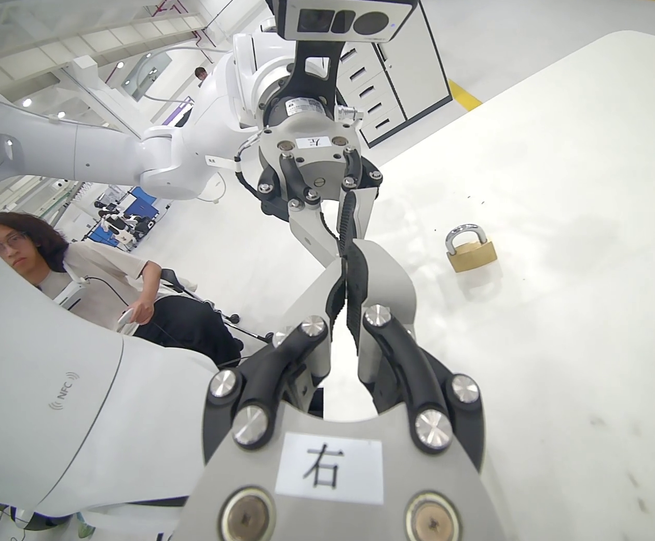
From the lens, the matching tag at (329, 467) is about 5.4 centimetres away.
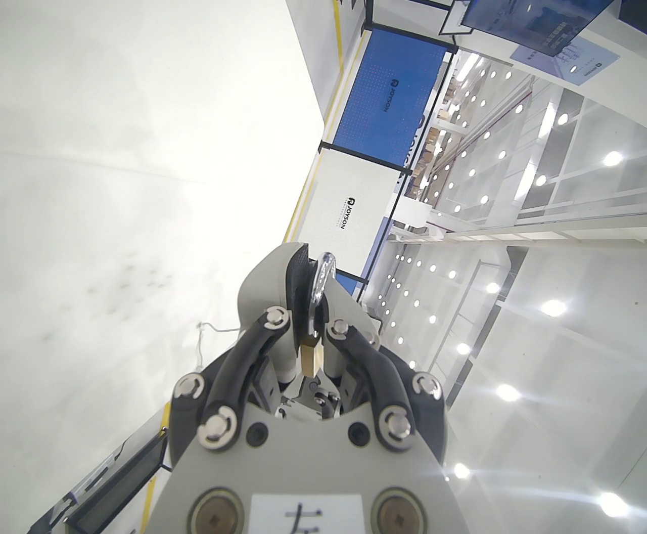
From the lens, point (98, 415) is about 24.4 centimetres away.
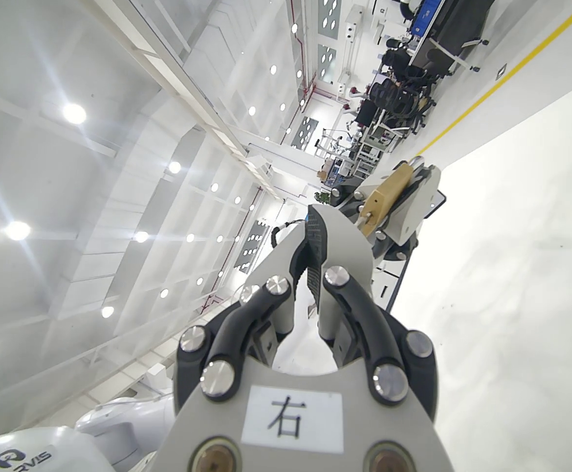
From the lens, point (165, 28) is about 306.3 centimetres away.
